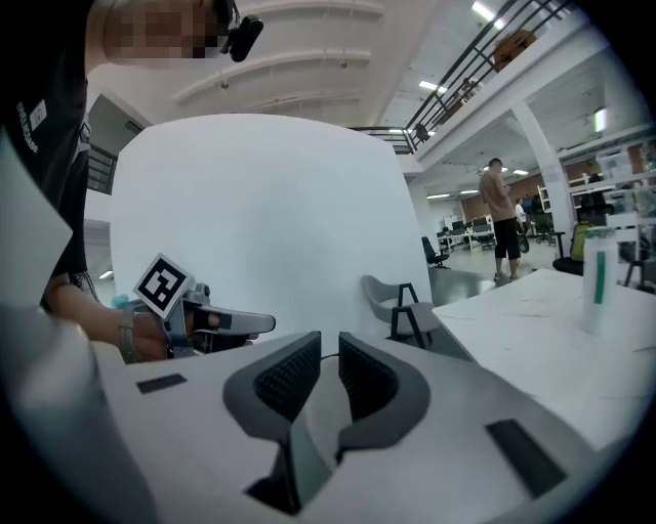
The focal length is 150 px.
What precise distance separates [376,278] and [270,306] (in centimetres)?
92.3

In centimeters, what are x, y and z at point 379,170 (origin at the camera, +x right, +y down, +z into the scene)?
(48.3, -83.4, 131.9)

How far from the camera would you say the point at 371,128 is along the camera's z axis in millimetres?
2927

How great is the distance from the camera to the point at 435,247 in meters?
4.107

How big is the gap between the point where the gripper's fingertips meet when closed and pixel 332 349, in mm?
1412

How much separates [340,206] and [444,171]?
3.840 metres

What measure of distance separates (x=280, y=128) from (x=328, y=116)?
4815 mm

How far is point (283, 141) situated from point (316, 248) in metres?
1.039

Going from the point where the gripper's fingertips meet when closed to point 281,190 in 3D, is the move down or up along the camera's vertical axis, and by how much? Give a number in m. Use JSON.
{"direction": "up", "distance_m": 0.606}

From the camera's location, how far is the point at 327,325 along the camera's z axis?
1.266m

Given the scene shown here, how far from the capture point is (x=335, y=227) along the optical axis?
49.66 inches

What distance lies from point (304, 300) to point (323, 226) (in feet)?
2.047

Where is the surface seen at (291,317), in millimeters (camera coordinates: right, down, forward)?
(-311, 501, 1216)

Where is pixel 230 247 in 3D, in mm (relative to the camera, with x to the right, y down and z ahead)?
(-802, -86, 1127)

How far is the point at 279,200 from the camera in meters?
1.185

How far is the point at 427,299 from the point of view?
1357 mm

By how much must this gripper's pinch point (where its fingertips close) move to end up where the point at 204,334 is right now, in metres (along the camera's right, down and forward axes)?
(-0.168, 0.055, 0.063)

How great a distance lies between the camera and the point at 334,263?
1263 millimetres

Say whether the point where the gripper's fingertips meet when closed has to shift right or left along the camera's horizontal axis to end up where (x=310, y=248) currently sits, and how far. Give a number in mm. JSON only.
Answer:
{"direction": "left", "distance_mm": 146}

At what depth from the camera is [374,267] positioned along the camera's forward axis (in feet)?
4.287

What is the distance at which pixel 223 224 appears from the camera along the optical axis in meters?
1.112

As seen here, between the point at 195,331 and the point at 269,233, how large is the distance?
3.599 ft
